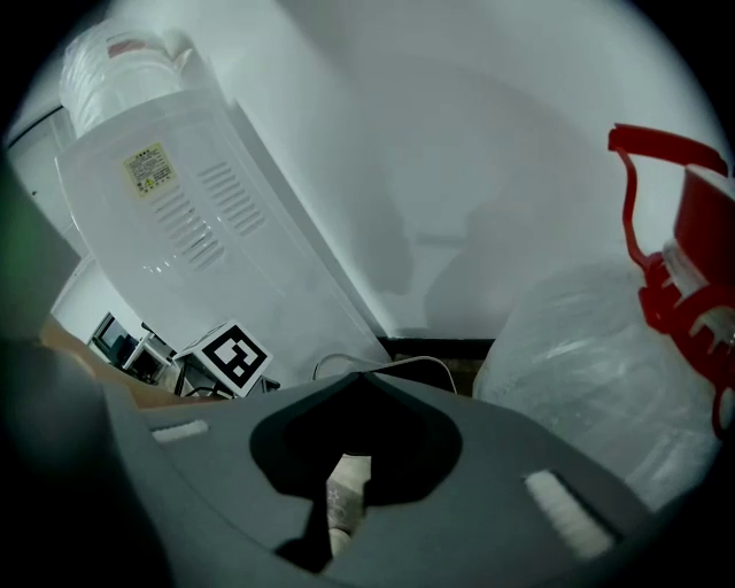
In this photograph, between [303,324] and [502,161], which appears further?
[303,324]

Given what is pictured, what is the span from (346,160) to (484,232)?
0.216m

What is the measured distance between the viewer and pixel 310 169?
9.01 inches

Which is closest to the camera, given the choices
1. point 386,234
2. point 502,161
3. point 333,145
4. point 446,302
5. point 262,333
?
point 502,161

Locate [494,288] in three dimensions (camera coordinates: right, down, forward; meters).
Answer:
(0.218, -0.007, 0.265)

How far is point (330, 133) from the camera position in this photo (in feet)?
0.594

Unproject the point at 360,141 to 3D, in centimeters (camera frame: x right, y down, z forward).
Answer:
(-1.2, -19.3, 18.1)

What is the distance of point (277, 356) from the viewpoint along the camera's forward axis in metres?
0.249

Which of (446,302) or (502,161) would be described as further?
(446,302)

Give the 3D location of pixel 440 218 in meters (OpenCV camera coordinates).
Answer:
(0.100, -0.104, 0.223)

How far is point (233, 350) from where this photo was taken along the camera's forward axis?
14.1 cm

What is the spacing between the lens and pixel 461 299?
0.310 m

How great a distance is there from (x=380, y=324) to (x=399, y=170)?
372mm

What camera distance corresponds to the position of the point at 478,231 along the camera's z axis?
213 millimetres

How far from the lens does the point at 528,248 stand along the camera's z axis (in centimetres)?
19.3

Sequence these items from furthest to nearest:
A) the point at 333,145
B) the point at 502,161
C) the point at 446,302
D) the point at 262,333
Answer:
1. the point at 446,302
2. the point at 262,333
3. the point at 333,145
4. the point at 502,161

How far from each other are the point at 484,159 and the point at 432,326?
347mm

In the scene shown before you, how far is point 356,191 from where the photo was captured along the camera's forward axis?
0.236 meters

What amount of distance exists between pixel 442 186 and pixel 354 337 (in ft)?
1.092

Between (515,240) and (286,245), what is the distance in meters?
0.346

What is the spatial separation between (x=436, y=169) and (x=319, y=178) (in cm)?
17.2

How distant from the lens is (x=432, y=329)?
0.408m
